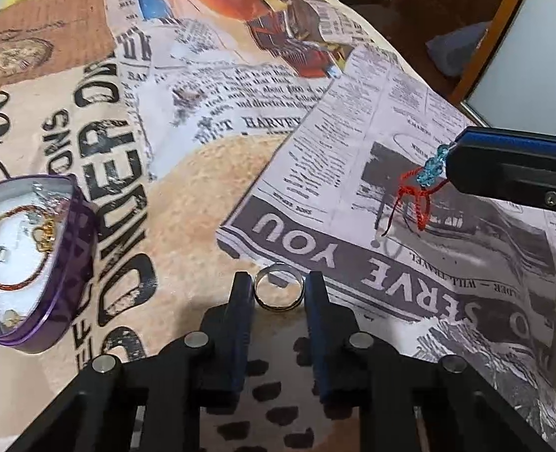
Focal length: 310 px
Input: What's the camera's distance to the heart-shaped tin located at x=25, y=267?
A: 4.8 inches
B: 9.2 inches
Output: A
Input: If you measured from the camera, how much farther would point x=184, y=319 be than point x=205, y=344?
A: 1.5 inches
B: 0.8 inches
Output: A
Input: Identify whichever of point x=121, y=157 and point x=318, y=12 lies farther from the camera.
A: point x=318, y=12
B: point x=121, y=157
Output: A
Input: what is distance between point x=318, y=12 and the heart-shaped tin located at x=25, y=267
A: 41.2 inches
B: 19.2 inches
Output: B
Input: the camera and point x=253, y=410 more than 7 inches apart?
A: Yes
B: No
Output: B
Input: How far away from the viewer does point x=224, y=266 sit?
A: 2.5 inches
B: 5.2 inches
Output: B
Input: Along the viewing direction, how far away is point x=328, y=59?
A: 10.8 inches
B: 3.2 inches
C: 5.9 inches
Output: A
